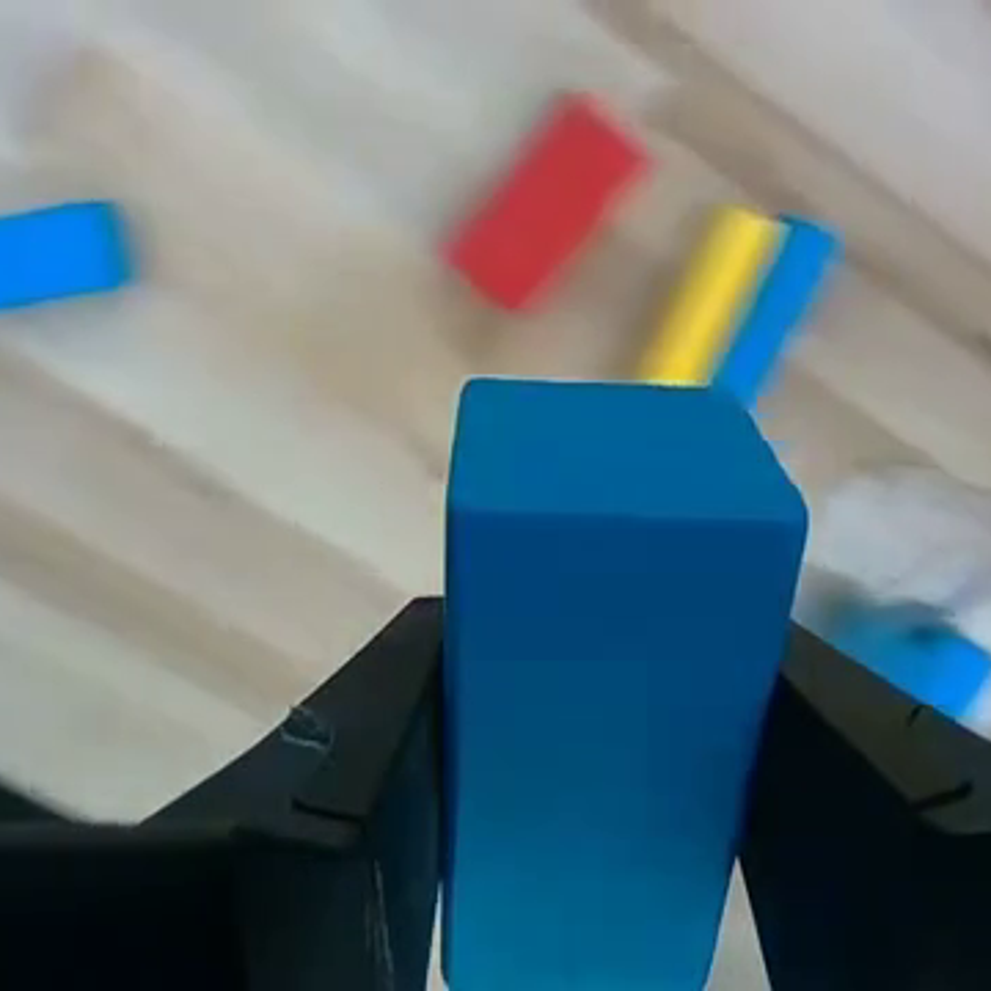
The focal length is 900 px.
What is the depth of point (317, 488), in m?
0.29
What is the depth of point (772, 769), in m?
0.08
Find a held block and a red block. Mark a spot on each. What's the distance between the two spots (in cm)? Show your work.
Held block: at (615, 686), depth ≈ 8.0 cm
Red block: at (549, 202), depth ≈ 26.2 cm
Gap in the image plane ≈ 10.2 cm
Depth gap = 26.2 - 8.0 = 18.2 cm
Distance = √(gap in the image plane² + depth gap²) = √(10.2² + 18.2²) = 20.9 cm
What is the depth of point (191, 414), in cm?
28.6
